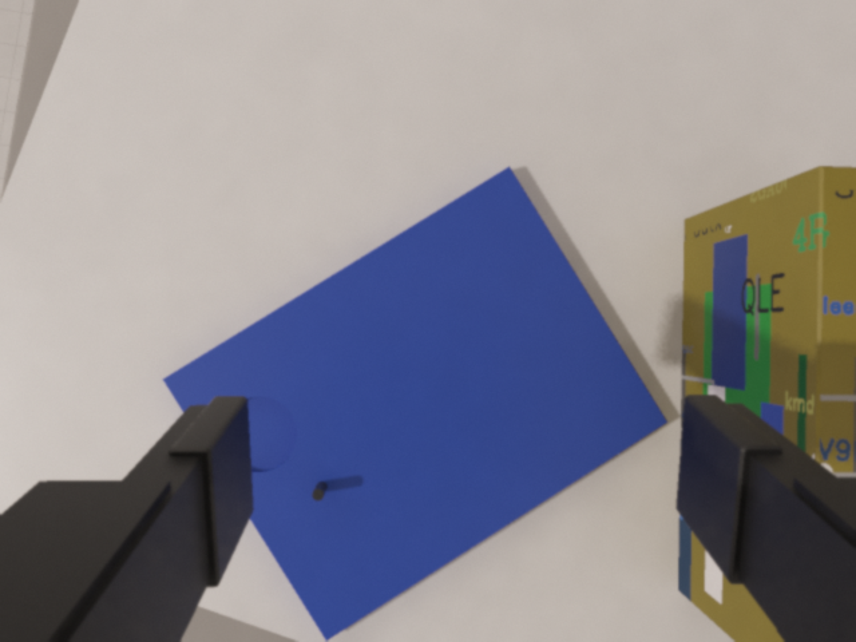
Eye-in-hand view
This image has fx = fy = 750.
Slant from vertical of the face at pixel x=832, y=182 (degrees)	90
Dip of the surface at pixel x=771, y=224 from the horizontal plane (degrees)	90
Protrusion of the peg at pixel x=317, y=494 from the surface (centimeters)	1.5
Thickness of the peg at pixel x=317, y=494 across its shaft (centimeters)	0.5
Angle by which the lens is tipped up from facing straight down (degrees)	3
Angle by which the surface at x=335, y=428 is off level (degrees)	0
